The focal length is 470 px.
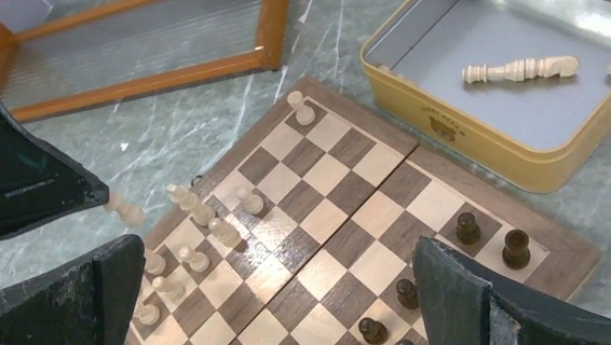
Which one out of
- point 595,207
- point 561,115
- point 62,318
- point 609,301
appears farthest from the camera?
point 561,115

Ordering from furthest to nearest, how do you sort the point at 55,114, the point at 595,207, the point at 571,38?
the point at 55,114, the point at 571,38, the point at 595,207

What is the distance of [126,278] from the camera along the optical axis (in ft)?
0.445

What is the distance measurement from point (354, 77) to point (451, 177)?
6.49 inches

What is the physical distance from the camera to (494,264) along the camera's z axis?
0.304 meters

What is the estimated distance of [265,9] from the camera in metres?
0.507

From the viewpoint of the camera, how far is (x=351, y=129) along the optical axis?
0.400 m

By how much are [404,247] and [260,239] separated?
11.6 centimetres

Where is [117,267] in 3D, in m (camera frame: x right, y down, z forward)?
(-0.053, 0.027, 0.129)

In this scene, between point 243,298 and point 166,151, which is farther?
point 166,151

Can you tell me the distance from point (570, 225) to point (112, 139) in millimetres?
480

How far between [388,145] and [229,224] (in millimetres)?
145

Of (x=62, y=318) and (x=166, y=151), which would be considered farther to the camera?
(x=166, y=151)

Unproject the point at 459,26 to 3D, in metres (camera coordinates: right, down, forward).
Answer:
(0.143, -0.136, 0.445)

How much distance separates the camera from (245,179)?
0.416 metres

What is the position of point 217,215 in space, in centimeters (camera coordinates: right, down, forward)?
(-7.7, 3.7, 40.8)

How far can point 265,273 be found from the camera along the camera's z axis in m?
0.360

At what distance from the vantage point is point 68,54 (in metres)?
0.689

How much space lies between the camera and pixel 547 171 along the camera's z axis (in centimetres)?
31.7

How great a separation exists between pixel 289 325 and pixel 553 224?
19.0 cm

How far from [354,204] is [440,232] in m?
0.069

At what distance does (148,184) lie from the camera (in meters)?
0.494

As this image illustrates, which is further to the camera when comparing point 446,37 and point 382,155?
point 446,37
